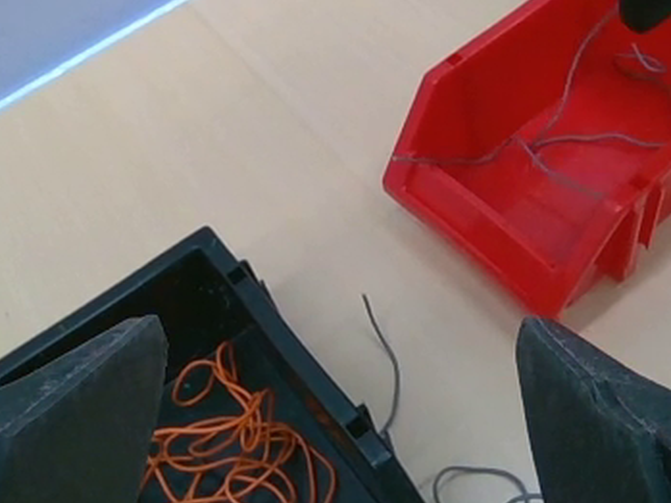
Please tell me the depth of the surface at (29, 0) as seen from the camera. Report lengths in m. The surface at (29, 0) sits about 0.503 metres away.
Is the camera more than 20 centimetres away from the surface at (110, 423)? no
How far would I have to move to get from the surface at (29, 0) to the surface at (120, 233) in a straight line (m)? Looks like 0.181 metres.
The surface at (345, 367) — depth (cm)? I'd estimate 37.3 centimetres.
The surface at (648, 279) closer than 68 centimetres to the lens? yes
